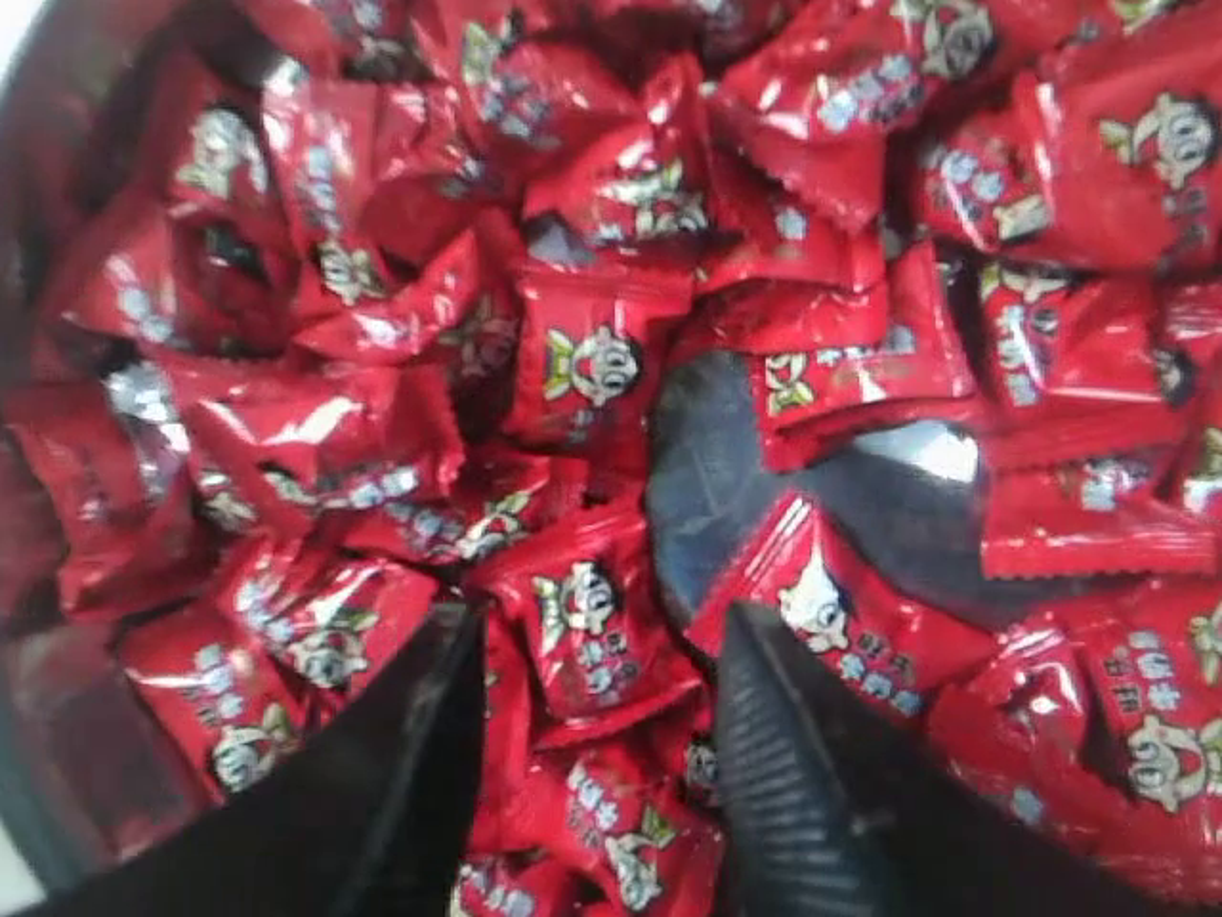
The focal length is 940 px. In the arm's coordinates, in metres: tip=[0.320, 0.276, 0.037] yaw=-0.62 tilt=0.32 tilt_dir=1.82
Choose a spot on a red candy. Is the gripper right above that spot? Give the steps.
Red candy: at (205, 679)
Going straight down, the gripper lands at: (655, 577)
Offset right in the image ≈ -0.074 m
Offset up in the image ≈ -0.020 m
Image right, in the arm's axes = (cos(yaw), sin(yaw)) = (cos(-0.62), sin(-0.62)) = (0.814, -0.581)
Image up, in the arm's axes = (-sin(yaw), cos(yaw)) = (0.581, 0.814)
Move = offset right × image right + offset up × image up = -0.074 × (0.814, -0.581) + (-0.020) × (0.581, 0.814) = (-0.072, 0.027) m
Goal = tip + move = (0.320, 0.276) + (-0.072, 0.027) = (0.248, 0.303) m
Length of the move = √((-0.072)² + 0.027²) = 0.077 m
Lined up (within 0.02 m)? 0.077 ≥ 0.02, so no
